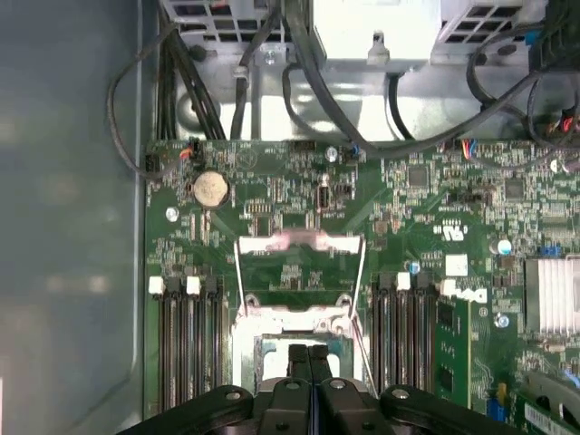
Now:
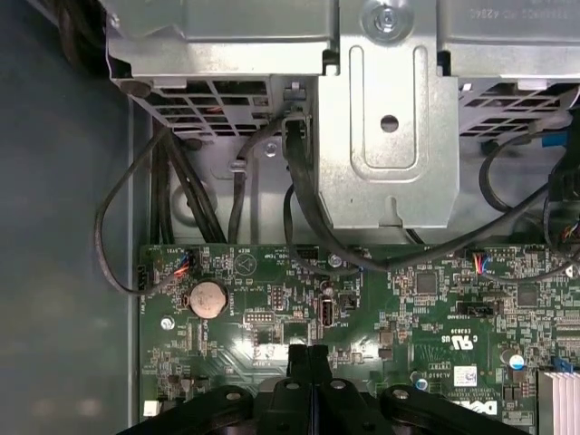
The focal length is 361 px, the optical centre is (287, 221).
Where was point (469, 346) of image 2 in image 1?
[460, 237]
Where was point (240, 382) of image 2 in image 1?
[241, 273]
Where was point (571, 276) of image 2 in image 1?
[555, 171]
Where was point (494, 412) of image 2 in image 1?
[484, 300]
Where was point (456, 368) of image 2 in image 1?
[447, 257]
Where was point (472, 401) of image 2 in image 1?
[463, 289]
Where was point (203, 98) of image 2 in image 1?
out of view
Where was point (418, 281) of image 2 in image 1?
[410, 175]
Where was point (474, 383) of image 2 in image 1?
[465, 273]
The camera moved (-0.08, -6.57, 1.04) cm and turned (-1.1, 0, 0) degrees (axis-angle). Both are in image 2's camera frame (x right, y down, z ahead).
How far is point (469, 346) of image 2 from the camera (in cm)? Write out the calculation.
In image 1: (460, 237)
Lens distortion: small
With the camera's turn undone = (460, 237) rotated by (1.1, 0, 0) degrees = (460, 230)
Disparity in y = 230 - 346 = -116 px
Pixels from centre = 230 - 221 = 9 px
Depth = (focal length × move down - pixels from centre × move ahead) / disparity = (361 × (-6.57) - 9 × 1.04) / (-116) = (-2371.77 - 9.36) / (-116) = -2381.13 / (-116) = 20.5 cm
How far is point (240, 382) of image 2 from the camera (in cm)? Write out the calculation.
In image 1: (241, 273)
Lens distortion: small
With the camera's turn undone = (241, 273) rotated by (1.1, 0, 0) degrees = (241, 266)
Disparity in y = 266 - 382 = -116 px
Pixels from centre = 266 - 221 = 45 px
Depth = (focal length × move down - pixels from centre × move ahead) / disparity = (361 × (-6.57) - 45 × 1.04) / (-116) = (-2371.77 - 46.8) / (-116) = -2418.57 / (-116) = 20.8 cm
